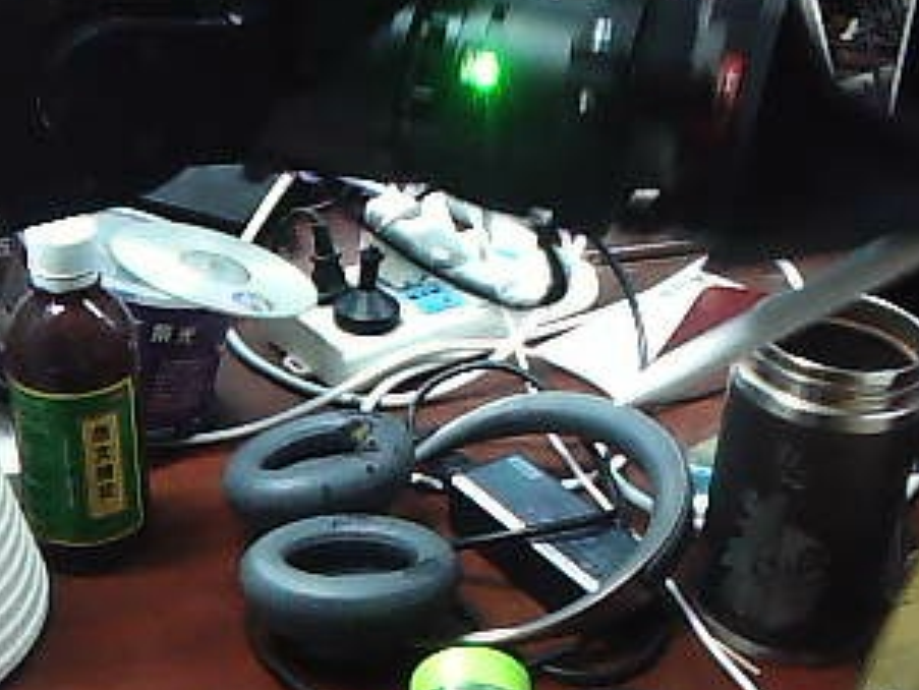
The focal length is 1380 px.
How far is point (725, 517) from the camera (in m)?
0.628
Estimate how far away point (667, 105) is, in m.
0.324
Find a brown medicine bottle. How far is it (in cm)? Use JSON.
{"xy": [71, 337], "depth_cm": 62.0}
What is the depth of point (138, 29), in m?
0.325
